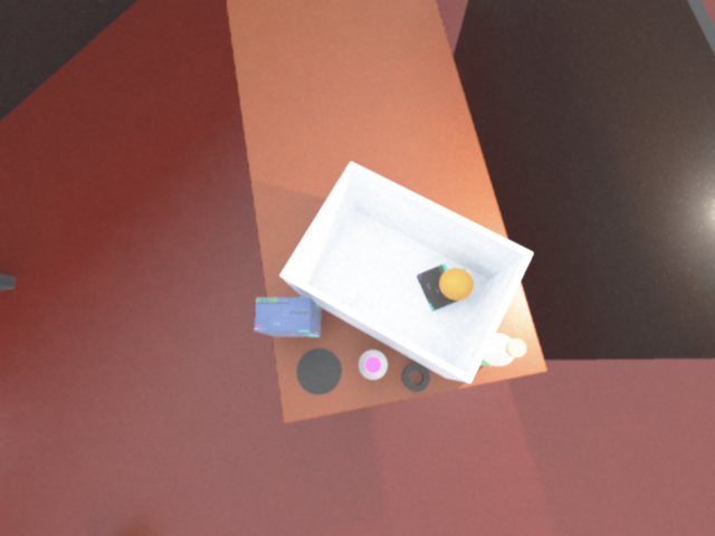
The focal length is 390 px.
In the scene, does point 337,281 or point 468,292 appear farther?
point 337,281

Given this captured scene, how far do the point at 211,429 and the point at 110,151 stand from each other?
59.40 inches

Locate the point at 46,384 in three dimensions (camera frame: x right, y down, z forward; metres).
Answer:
(-1.408, 0.528, 1.749)

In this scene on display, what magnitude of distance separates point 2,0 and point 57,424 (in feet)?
6.425

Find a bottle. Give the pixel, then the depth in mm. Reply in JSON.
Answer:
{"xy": [372, 364], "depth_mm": 716}

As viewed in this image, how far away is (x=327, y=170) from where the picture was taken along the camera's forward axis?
0.992 m

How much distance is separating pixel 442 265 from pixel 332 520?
1289 millimetres

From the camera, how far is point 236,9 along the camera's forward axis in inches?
44.17

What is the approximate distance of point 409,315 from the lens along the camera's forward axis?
2.935ft

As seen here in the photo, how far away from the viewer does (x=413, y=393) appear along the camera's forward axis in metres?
0.857

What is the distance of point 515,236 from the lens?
1328mm

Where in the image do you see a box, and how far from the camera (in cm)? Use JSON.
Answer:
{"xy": [287, 317], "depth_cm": 73.3}

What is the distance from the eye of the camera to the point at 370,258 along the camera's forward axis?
3.050 ft

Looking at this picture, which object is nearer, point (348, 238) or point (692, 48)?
point (692, 48)

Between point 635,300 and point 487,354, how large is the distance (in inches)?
14.29

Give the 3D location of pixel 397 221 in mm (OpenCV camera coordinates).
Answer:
(90, -106, 882)

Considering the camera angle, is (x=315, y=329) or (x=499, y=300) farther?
(x=315, y=329)

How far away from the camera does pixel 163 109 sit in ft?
6.798

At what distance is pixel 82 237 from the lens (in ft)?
6.277

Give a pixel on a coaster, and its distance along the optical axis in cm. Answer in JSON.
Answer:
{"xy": [318, 371], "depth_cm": 87.0}
